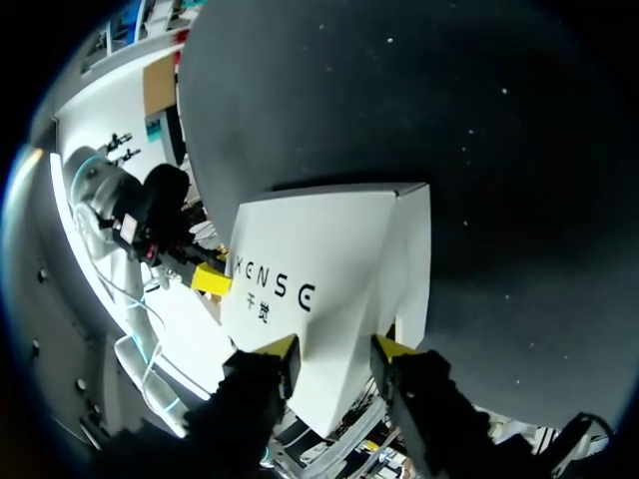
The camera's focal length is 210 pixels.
Q1. Could you estimate how far the lid near (319, 270) is from the camera?
A1. 12.1 cm.

Q2. How do point (406, 145) and point (243, 91) compare, which is closer to the camera?
A2. Point (406, 145).

Q3. Depth reading at point (343, 287)?
A3. 10.9 cm.

Q4. Looking at this photo, what's the depth of point (295, 108)?
A4. 14.7 cm.

Q5. Is the distance from the camera to point (342, 385) greater than the distance to point (360, 177)? True or false?
A5. False.

Q6. Give me the depth of point (335, 398).
A6. 10.5 cm.

